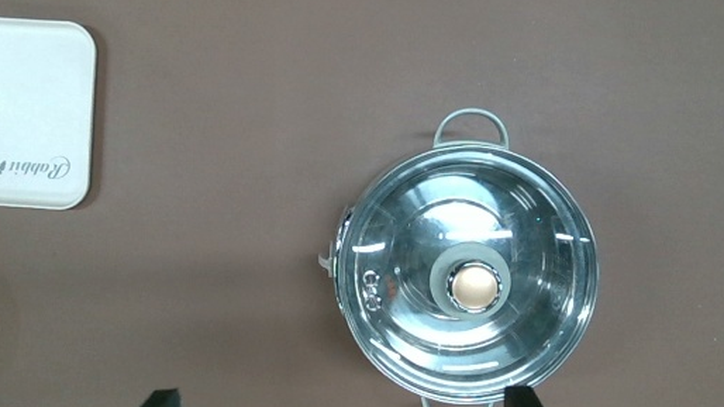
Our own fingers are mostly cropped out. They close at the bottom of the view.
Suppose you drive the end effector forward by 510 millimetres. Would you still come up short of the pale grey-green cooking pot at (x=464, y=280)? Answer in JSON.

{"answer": false}

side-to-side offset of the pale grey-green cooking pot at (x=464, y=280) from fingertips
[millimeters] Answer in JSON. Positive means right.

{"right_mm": 83}

